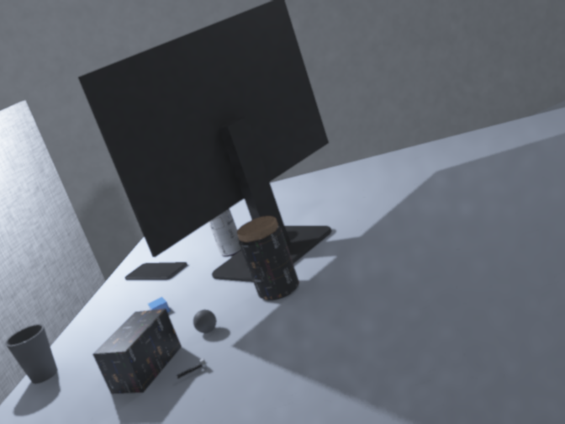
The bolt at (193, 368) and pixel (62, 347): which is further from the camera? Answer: pixel (62, 347)
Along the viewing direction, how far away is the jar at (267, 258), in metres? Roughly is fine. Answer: approx. 1.2 metres
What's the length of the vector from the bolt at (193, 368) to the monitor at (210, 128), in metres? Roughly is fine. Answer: approx. 0.5 metres
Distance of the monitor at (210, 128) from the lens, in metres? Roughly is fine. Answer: approx. 1.3 metres
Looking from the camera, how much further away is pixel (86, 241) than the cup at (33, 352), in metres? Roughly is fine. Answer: approx. 0.9 metres
